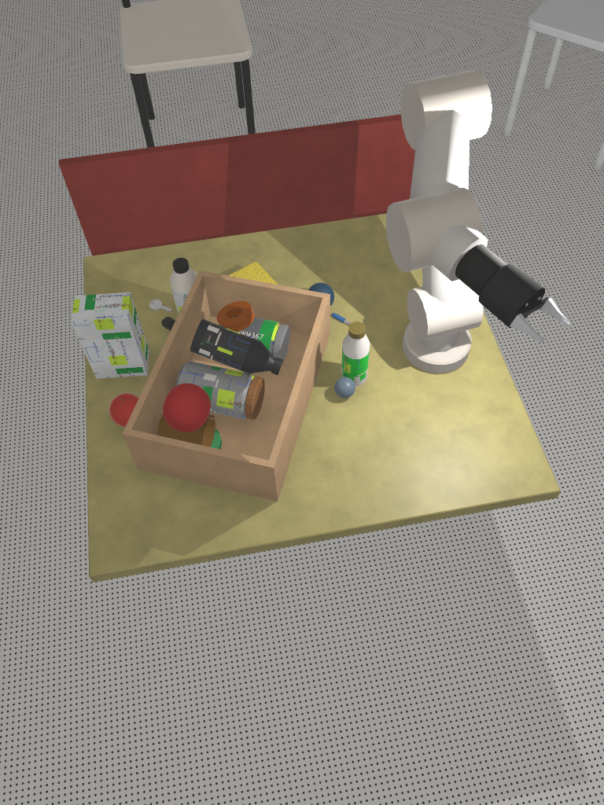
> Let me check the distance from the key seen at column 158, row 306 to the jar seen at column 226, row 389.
0.33 metres
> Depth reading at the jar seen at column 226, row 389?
1.27 metres
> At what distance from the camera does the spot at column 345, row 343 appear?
1.29 metres
